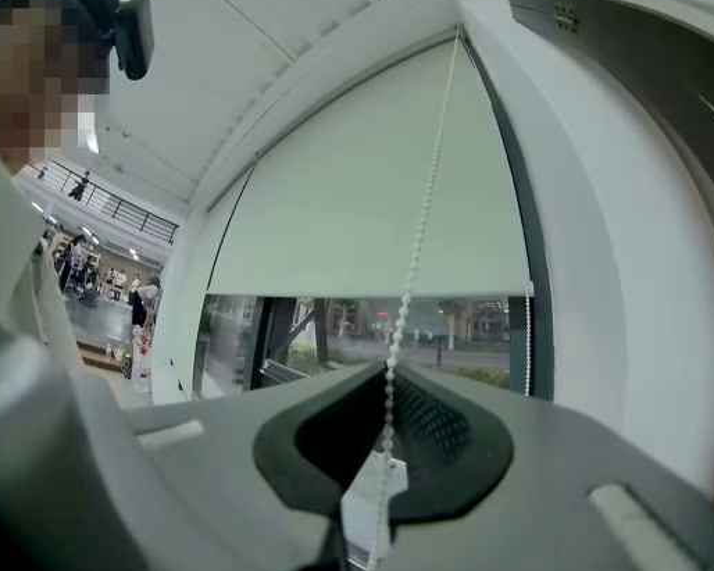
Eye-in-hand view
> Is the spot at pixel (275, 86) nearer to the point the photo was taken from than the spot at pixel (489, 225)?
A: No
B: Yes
A
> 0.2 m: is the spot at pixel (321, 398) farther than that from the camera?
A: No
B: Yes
A
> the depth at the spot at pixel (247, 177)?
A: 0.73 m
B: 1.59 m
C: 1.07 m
B
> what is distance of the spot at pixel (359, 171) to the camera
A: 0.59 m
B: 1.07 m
A
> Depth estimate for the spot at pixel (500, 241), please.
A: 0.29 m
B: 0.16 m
A
